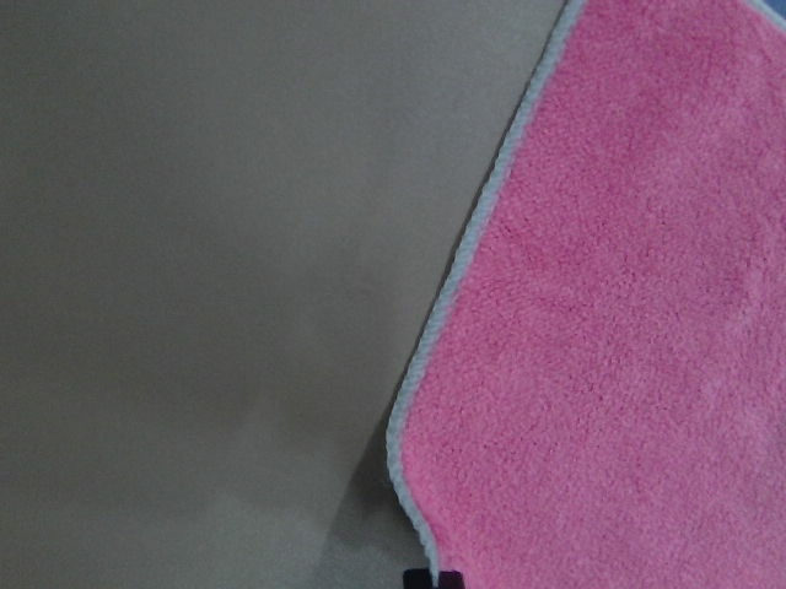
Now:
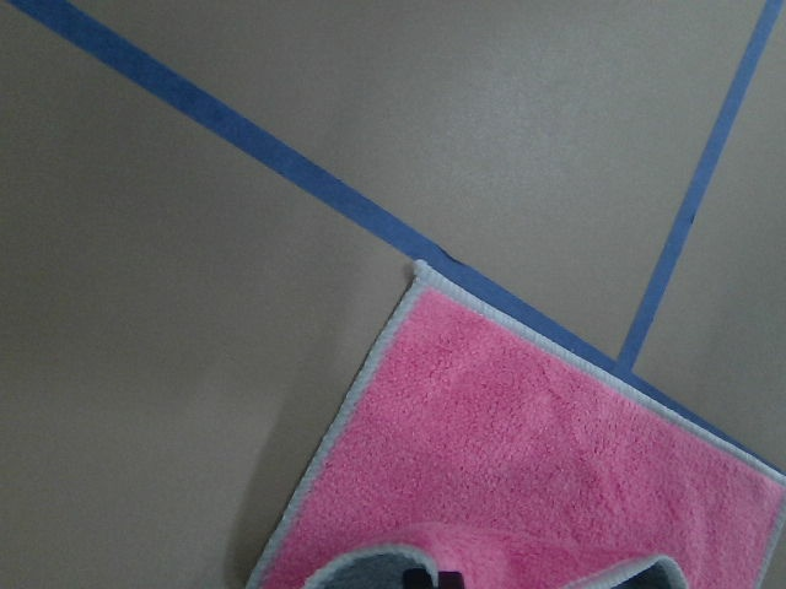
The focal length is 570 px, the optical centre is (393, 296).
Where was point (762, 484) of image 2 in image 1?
out of view
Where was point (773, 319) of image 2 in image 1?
out of view
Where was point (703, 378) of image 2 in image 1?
out of view
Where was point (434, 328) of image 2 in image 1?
out of view
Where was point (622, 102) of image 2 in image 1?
out of view
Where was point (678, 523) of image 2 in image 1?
out of view
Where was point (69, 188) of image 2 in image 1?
out of view
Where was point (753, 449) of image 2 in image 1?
out of view
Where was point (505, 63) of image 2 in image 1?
out of view
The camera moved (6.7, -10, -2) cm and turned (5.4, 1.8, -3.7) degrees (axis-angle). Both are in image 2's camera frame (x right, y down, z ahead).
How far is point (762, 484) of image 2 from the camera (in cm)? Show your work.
Same point in image 1: out of view, so can't triangulate
Depth ≈ 29.1 cm
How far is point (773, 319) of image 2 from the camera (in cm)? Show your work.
Same point in image 1: out of view, so can't triangulate
Depth ≈ 29.3 cm
